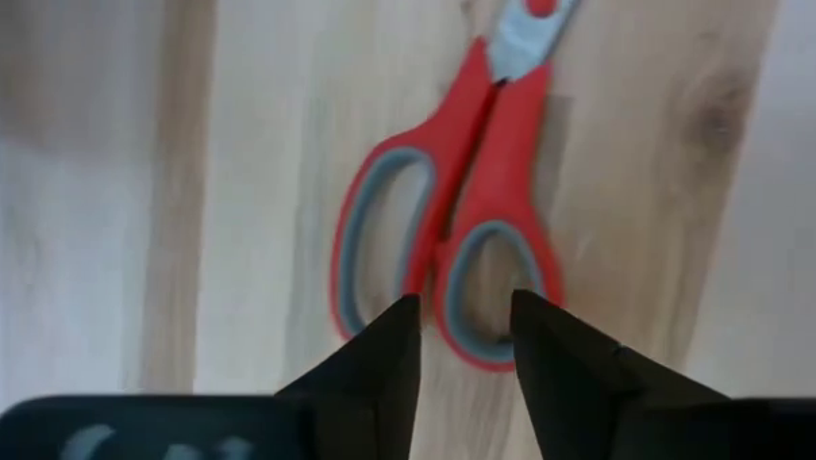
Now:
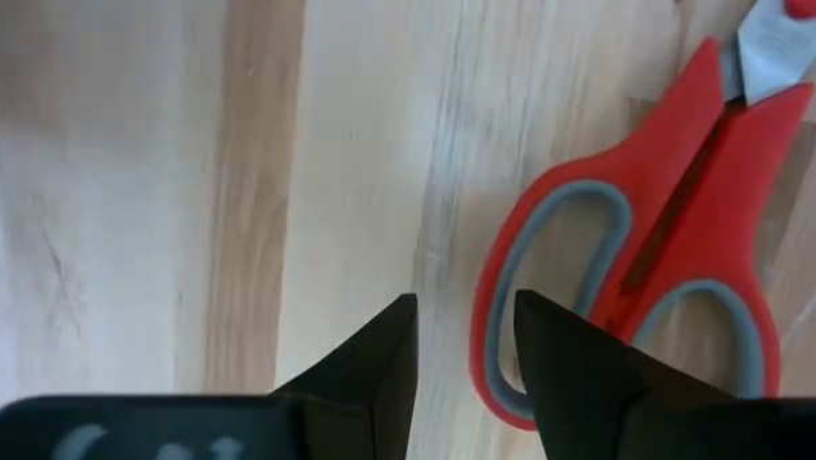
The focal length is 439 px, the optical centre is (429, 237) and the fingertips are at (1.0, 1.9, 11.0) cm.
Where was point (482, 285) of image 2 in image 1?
[339, 239]
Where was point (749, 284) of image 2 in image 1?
[526, 223]
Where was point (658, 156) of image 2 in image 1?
[448, 126]
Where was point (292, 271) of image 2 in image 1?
[208, 245]
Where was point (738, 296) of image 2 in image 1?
[520, 234]
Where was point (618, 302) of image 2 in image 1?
[435, 246]
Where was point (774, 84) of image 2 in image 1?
[523, 68]
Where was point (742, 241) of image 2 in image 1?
[515, 188]
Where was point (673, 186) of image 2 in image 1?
[460, 148]
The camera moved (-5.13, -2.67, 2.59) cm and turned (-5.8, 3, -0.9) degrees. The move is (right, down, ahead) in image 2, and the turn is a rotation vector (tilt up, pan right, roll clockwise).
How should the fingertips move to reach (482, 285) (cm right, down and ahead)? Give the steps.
Match in image 1: (339, 239)
Lens distortion: small
Corrected for the turn = (339, 239) rotated by (5.8, -3, 0.9) degrees = (315, 193)
Disparity in x = 315 − 482 = -167 px
Pixels from centre = 315 − 429 = -114 px
Depth = (focal length × move right − pixels from centre × move ahead) ÷ disparity = (439 × (-5.13) − (-114) × 2.59) ÷ (-167) = (-2252.07 − (-295.26)) ÷ (-167) = -1956.81 ÷ (-167) = 11.7 cm
Right of the camera = (x − centre x) × depth ÷ focal length = (482 − 429) × 11.7 ÷ 439 = 1.4 cm
Down from the camera = (y − centre y) × depth ÷ focal length = (285 − 237) × 11.7 ÷ 439 = 1.3 cm
Offset = (right, down, depth) − fingertips = (1.4, 1.3, 11.7) − (1.0, 1.9, 11.0) = (0.4, -0.6, 0.7) cm
Between the fingers? maybe
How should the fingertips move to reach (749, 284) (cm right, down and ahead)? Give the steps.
Match in image 1: (526, 223)
Lens distortion: small
Corrected for the turn = (526, 223) rotated by (5.8, -3, 0.9) degrees = (503, 180)
Disparity in x = 503 − 749 = -246 px
Pixels from centre = 503 − 429 = 74 px
Depth = (focal length × move right − pixels from centre × move ahead) ÷ disparity = (439 × (-5.13) − 74 × 2.59) ÷ (-246) = (-2252.07 − 191.66) ÷ (-246) = -2443.73 ÷ (-246) = 9.9 cm
Right of the camera = (x − centre x) × depth ÷ focal length = (749 − 429) × 9.9 ÷ 439 = 7.2 cm
Down from the camera = (y − centre y) × depth ÷ focal length = (284 − 237) × 9.9 ÷ 439 = 1.1 cm
Offset = (right, down, depth) − fingertips = (7.2, 1.1, 9.9) − (1.0, 1.9, 11.0) = (6.2, -0.8, -1.1) cm
Between the fingers? no
